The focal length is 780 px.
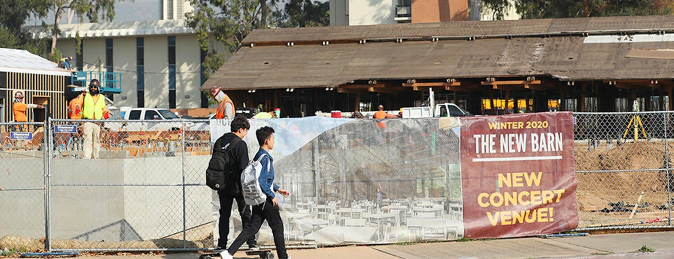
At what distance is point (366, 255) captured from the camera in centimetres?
1036

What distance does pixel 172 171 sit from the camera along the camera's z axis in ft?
53.7

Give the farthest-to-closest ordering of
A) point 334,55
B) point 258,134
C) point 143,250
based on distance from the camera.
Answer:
point 334,55 > point 143,250 > point 258,134

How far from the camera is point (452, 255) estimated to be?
10203mm

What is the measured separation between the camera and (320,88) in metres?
33.8

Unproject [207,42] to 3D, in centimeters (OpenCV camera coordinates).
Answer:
(-942, -629, 5644)

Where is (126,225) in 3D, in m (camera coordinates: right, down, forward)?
(-4.12, 1.88, 15.23)

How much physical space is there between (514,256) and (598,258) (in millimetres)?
1059

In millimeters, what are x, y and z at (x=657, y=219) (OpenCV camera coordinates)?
(5421, 1525, 13164)

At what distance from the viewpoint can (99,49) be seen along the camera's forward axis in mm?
61562

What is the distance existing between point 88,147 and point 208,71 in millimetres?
42467

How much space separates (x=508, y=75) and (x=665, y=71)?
5.59 m

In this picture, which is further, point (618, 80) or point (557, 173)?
point (618, 80)

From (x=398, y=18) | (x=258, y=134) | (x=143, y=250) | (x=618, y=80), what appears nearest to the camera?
(x=258, y=134)

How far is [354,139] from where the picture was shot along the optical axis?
432 inches

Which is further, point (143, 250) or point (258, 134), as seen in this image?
point (143, 250)

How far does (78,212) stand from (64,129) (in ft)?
9.78

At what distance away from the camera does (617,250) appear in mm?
10430

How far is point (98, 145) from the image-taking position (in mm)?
15352

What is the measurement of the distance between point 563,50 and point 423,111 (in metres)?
8.71

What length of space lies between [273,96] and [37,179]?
1958 centimetres

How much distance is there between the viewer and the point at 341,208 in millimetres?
10922

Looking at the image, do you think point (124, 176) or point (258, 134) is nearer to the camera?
point (258, 134)
